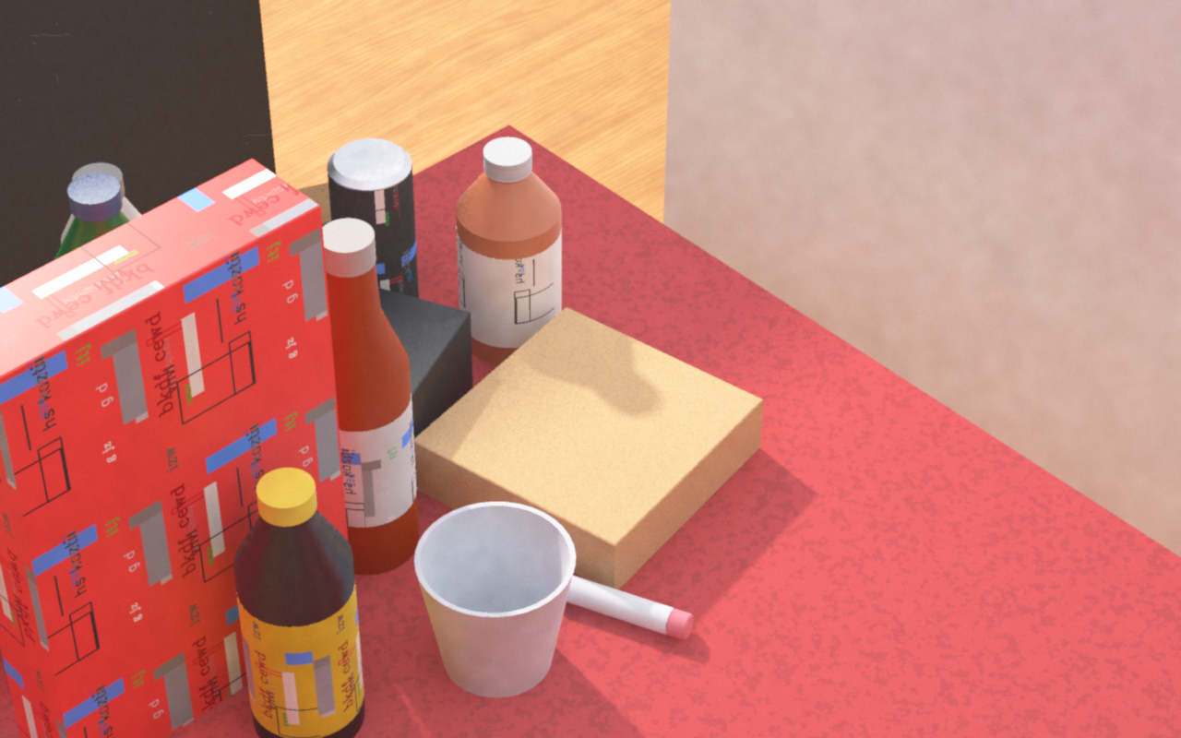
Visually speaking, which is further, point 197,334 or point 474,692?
point 474,692

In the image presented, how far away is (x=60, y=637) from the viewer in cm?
125.3

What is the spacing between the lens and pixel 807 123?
182.6 centimetres

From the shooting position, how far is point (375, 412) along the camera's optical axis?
4.502 feet

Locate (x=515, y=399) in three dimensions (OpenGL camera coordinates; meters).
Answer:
(-0.046, -0.019, -1.510)

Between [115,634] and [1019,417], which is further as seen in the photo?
[1019,417]

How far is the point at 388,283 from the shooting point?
157.4 centimetres

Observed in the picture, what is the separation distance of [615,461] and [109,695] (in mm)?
338

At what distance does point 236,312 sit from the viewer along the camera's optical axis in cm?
122.7

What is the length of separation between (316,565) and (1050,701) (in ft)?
1.391

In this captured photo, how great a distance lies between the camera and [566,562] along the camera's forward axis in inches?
53.74

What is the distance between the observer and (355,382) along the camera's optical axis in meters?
1.359

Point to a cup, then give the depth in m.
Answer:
(495,578), 1.411 m

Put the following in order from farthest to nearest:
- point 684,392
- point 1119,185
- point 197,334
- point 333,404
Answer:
1. point 1119,185
2. point 684,392
3. point 333,404
4. point 197,334

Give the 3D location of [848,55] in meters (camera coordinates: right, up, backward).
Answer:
(0.184, 0.224, -1.758)

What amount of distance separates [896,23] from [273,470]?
622mm

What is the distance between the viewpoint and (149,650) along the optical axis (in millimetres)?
1309

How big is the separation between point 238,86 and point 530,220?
590 mm
